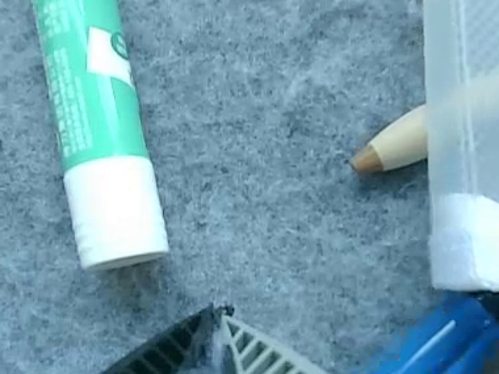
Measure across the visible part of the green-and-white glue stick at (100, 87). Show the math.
Actual size ≈ 1.8 cm
Opposite edges: (50, 97), (132, 81)
Size in the image = √((132 - 50)² + (97 - 81)²) = 84 px
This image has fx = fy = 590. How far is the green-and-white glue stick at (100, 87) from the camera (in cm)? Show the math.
Depth = focal length × actual size / size in the image = 590 × 1.8 / 84 = 12.6 cm
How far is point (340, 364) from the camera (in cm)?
13.4
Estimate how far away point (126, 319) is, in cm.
14.2
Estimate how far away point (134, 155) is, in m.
0.132
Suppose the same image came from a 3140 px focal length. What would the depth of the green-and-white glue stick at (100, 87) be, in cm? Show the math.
Depth = focal length × actual size / size in the image = 3140 × 1.8 / 84 = 67.3 cm
